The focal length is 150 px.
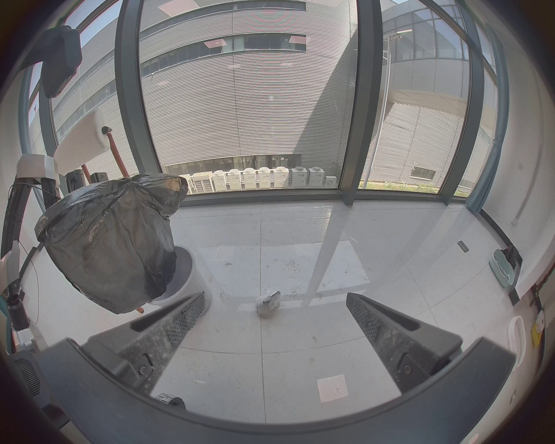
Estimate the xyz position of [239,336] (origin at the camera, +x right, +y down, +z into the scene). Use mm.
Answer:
(-143, 418, 462)

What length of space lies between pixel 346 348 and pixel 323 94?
4.331ft

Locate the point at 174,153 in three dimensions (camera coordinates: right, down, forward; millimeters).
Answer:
(-754, -511, 896)

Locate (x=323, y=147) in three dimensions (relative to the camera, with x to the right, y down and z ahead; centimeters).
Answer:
(32.3, -54.0, 97.8)

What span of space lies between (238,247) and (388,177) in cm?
137.1

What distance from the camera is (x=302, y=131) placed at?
899 mm

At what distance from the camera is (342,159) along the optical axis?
40.94 inches

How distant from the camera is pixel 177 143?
85.7 centimetres

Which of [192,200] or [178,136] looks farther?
[192,200]

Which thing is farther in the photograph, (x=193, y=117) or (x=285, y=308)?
(x=193, y=117)

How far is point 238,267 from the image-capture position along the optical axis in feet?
2.293

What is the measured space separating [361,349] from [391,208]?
44.02 inches

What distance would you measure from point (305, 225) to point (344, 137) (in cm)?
70.1

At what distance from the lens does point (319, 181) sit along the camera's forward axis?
44.89 inches

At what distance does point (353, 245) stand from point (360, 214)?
1.148ft

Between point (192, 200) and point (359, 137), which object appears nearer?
point (359, 137)

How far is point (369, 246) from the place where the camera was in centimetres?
79.0

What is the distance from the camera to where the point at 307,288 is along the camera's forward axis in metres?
0.618

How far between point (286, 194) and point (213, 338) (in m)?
0.961

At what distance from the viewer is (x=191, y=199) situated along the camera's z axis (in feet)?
3.504

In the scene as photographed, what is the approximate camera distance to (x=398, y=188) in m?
1.209
